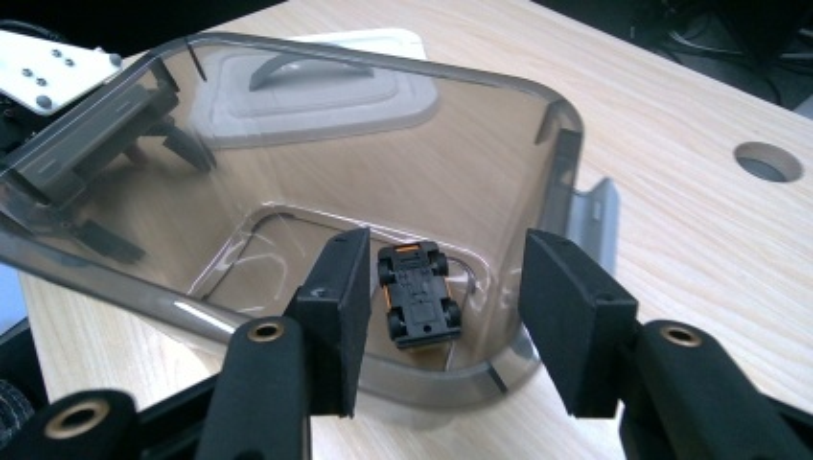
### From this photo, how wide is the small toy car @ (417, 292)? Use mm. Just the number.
35

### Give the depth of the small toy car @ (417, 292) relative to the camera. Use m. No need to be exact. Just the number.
0.24

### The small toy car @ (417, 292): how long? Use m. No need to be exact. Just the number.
0.06

